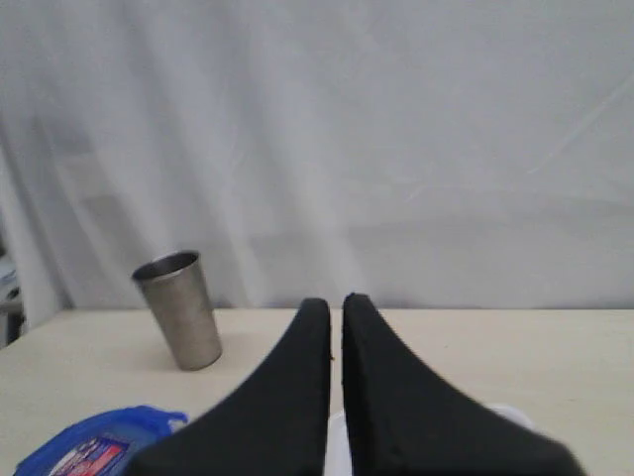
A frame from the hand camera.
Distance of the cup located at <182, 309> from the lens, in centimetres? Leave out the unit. 63.7
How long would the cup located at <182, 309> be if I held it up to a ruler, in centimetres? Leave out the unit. 16.3
